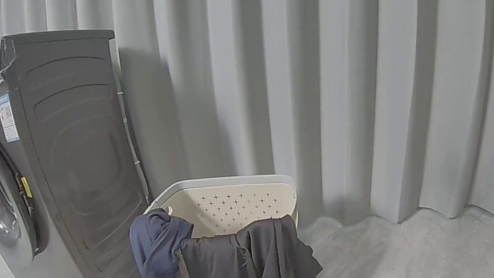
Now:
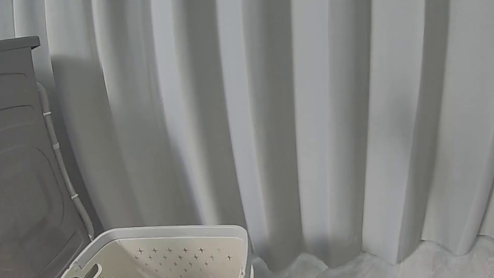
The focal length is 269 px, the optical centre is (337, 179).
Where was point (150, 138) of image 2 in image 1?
[203, 117]
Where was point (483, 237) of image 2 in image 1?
[471, 206]
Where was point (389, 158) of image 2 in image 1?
[391, 135]
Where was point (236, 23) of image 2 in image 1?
[280, 31]
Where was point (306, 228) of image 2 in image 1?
[326, 194]
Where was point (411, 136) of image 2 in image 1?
[408, 117]
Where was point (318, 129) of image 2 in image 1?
[339, 111]
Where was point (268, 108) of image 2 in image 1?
[302, 94]
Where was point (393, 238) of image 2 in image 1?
[395, 202]
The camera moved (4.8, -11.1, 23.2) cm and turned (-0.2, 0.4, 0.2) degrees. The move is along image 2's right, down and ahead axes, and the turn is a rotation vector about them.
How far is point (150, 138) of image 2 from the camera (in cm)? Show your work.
Match in image 1: (203, 117)
Lens distortion: too large to triangulate
Depth by eye: about 70.7 cm
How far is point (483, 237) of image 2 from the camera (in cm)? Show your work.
Match in image 1: (471, 206)
Lens distortion: too large to triangulate
Depth by eye: about 101.0 cm
